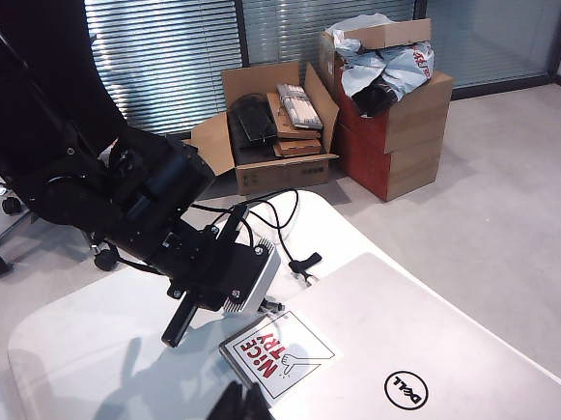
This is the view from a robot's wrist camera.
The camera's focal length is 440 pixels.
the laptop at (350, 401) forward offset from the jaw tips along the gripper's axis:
20.7 centimetres
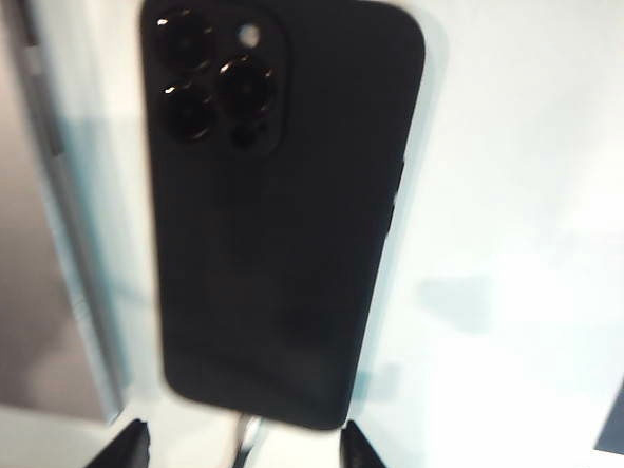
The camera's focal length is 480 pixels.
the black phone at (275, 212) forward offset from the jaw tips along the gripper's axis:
7.4 centimetres
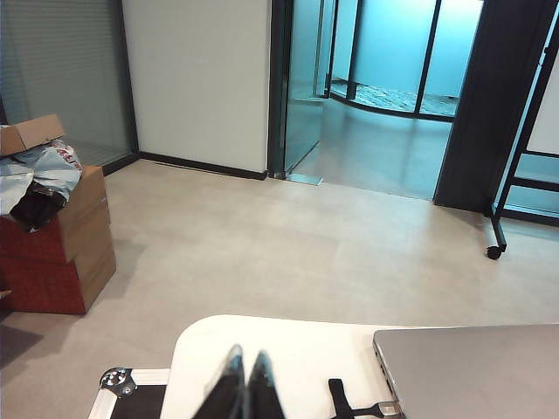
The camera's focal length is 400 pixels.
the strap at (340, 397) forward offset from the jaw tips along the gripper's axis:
17.0 centimetres
